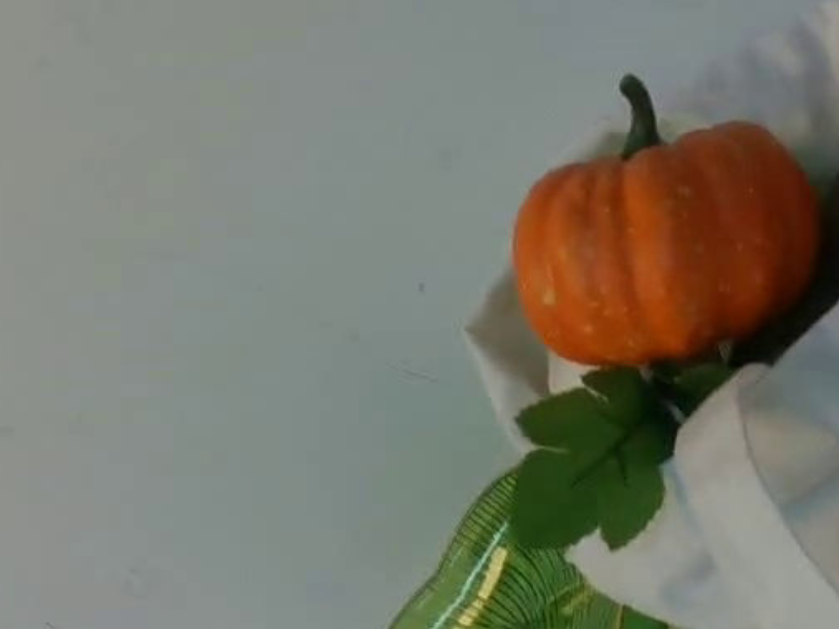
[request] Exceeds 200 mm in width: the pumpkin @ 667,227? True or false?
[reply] false
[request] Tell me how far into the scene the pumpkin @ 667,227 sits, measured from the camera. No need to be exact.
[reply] 42 cm
